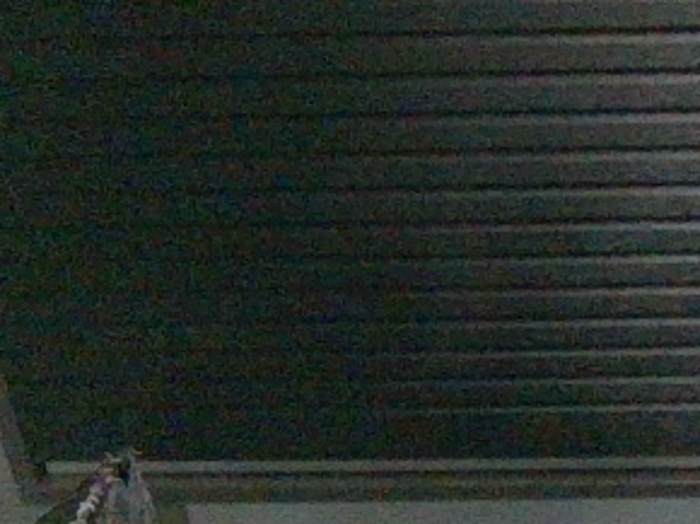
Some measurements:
**Question:** Is pixel <413, 346> less than 110 cm away from where the picture was taken? Write 1 for yes and 0 for no.
**Answer:** 1

**Question:** Which has the larger distance to the camera, pixel <377, 472> or pixel <18, 27>? Reply in plain English.
**Answer:** Of pixel <377, 472> and pixel <18, 27>, the one farther from the camera is pixel <377, 472>.

**Question:** Give me the range from the camera to pixel <652, 493>. Round it. Reply in plain English.
**Answer:** Seen from the camera, pixel <652, 493> lies at a depth of 66 cm.

**Question:** Looking at this photo, would you say pixel <648, 344> is nearer to the camera than pixel <322, 493>? Write 1 for yes and 0 for no.
**Answer:** 1

**Question:** What is the depth value of pixel <510, 373>? Round it. Reply in plain English.
**Answer:** Pixel <510, 373> lies at roughly 61 cm from the camera.

**Question:** Calculate the distance from pixel <652, 493> to pixel <510, 373>. Round it. Reply in plain English.
**Answer:** As the crow flies, pixel <652, 493> to pixel <510, 373> is 15 cm.

**Question:** what's the real distance pixel <18, 27> to pixel <377, 472>
Round it. Reply in plain English.
**Answer:** The segment joining pixel <18, 27> and pixel <377, 472> has a length of 35 cm.

